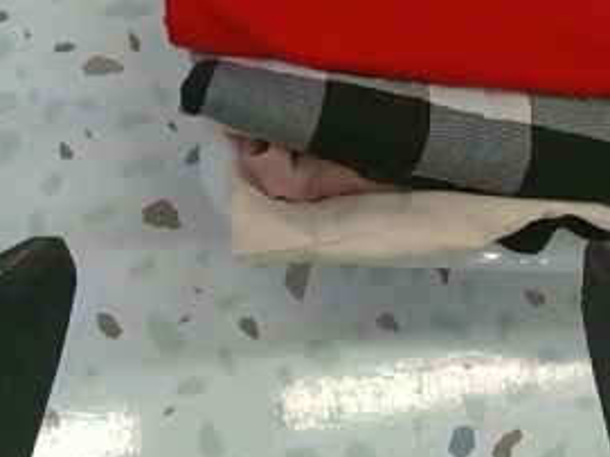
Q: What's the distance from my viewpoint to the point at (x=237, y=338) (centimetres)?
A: 43.2
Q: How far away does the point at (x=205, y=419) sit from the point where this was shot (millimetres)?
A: 421
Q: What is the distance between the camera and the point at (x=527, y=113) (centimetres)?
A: 32.4
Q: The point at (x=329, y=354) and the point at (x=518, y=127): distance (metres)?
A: 0.163
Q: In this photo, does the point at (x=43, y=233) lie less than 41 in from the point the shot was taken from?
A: yes
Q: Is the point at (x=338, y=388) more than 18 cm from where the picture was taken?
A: yes
